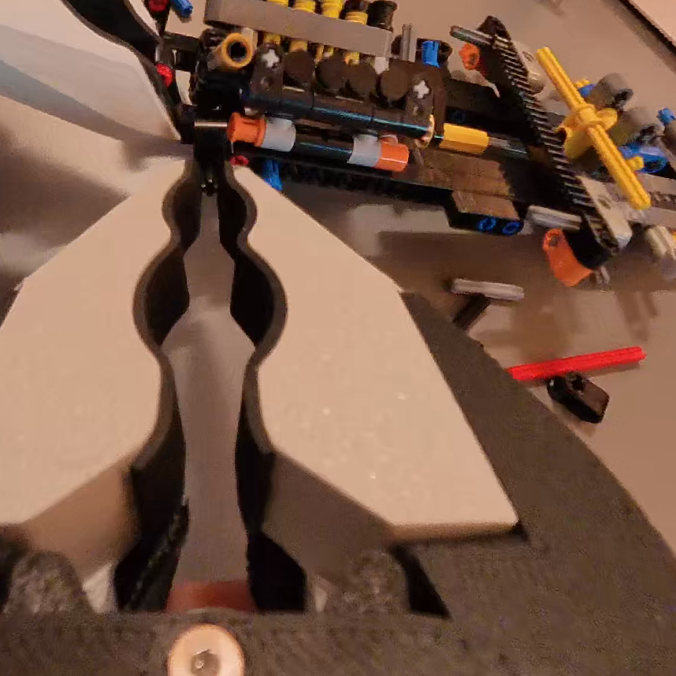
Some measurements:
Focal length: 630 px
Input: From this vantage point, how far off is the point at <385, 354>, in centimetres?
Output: 8.8 centimetres
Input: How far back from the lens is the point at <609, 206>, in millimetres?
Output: 194 millimetres
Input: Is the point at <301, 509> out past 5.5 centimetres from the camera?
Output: yes
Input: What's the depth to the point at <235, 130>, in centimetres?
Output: 14.7 centimetres
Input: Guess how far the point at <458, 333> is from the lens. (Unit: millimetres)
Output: 94 millimetres
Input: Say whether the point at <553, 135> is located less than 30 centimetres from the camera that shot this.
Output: yes
